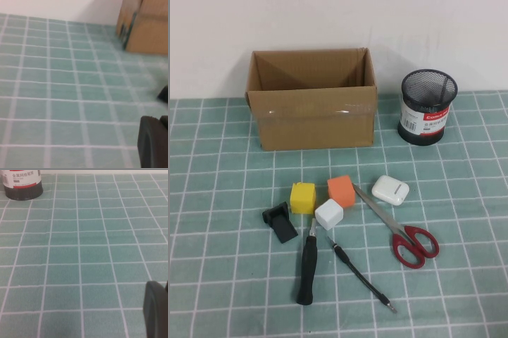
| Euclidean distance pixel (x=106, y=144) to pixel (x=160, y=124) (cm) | 19 |
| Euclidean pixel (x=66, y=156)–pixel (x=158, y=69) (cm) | 29 |
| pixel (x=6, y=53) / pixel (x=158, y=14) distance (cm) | 31 |
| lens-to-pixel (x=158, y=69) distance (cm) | 46 |
